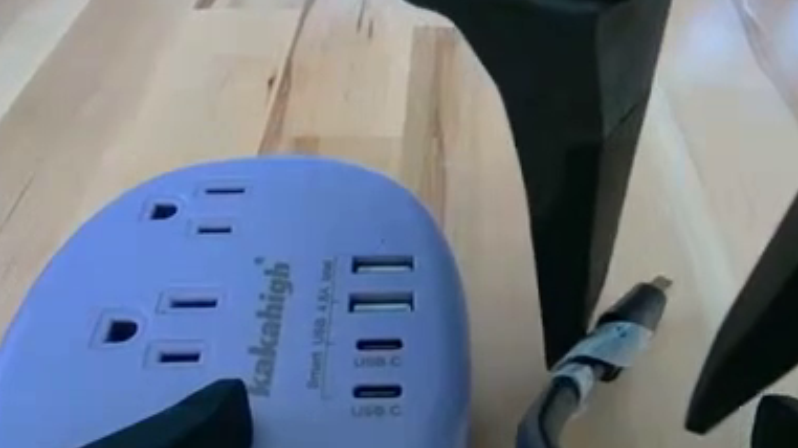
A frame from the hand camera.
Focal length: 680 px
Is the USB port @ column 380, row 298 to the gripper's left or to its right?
left
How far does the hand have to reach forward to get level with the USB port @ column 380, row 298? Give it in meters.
0.038
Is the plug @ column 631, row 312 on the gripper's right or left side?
right
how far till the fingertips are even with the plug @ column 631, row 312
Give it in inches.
1.8
